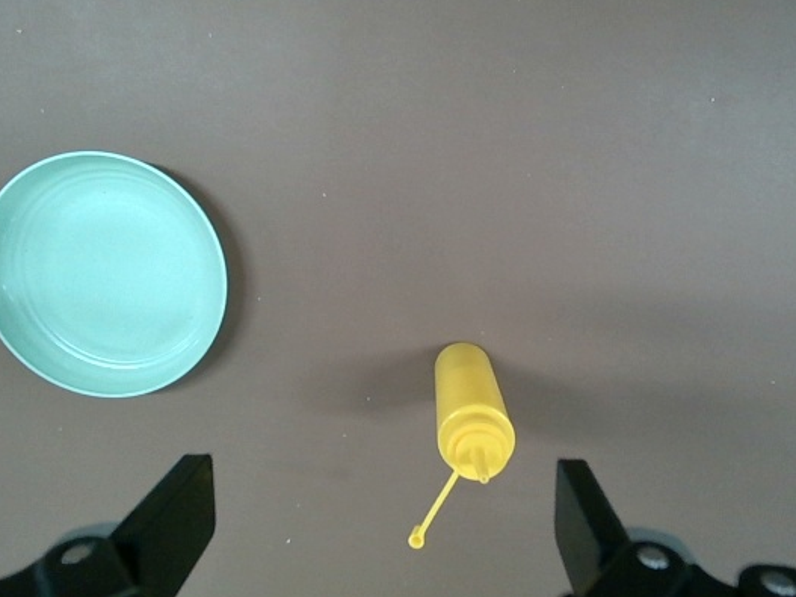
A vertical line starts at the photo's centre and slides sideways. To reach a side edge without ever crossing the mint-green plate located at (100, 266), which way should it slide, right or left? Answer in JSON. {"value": "right"}
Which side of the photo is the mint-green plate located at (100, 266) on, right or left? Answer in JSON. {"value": "left"}
